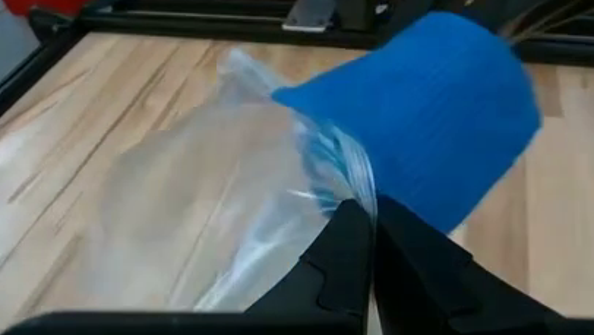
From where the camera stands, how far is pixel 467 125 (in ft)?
0.381

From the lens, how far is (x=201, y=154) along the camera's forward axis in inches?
17.31

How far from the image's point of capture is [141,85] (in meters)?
0.532

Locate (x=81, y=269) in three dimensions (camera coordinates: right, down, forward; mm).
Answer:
(-168, 79, 379)

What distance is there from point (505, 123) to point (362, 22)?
40.2 centimetres

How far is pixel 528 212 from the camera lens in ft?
1.160

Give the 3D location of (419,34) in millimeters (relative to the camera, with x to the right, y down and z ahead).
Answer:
(33, -36, 126)

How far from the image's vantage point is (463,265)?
71mm

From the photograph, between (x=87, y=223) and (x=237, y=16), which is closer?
(x=87, y=223)

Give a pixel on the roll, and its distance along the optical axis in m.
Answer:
[425, 116], 0.113 m

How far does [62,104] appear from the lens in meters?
0.529

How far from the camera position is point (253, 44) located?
553mm

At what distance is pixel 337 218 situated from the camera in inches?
3.64

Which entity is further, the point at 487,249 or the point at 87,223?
the point at 87,223

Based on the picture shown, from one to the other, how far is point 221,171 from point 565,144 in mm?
296

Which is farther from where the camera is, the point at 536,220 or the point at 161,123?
the point at 161,123

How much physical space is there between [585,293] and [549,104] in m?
0.187
